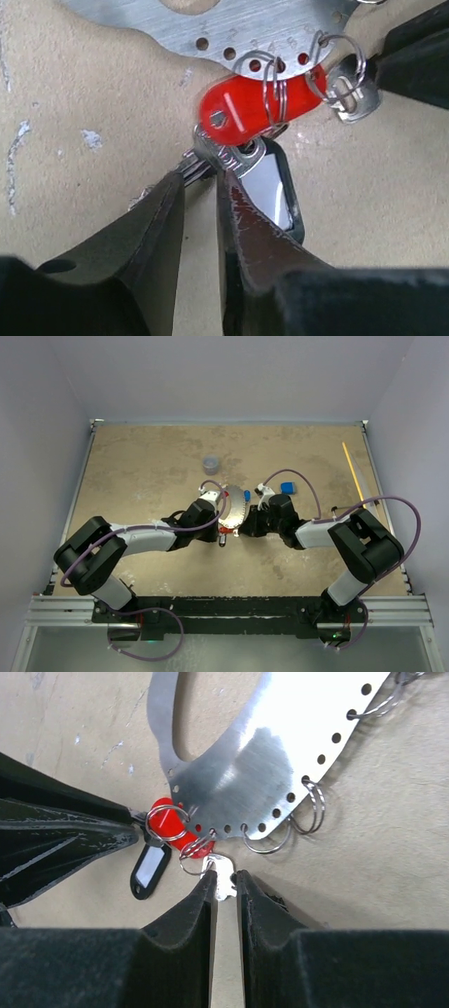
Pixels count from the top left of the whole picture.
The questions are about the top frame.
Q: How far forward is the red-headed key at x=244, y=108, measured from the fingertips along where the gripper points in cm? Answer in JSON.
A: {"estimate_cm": 2.0}
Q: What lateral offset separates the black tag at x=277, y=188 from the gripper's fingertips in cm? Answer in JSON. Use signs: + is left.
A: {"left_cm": -2.7}
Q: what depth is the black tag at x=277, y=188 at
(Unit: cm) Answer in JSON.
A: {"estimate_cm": 16.0}
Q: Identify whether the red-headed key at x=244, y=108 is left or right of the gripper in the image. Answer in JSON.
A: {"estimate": "right"}
